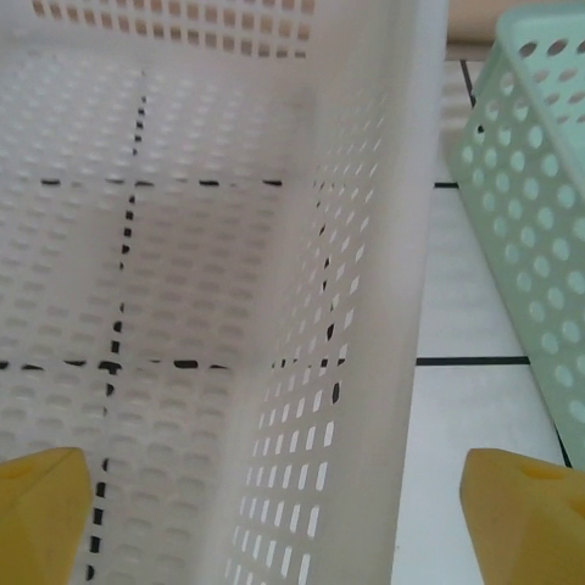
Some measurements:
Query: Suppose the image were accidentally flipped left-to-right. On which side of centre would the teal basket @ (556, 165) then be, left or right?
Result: left
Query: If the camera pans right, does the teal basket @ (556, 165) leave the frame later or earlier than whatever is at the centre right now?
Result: later
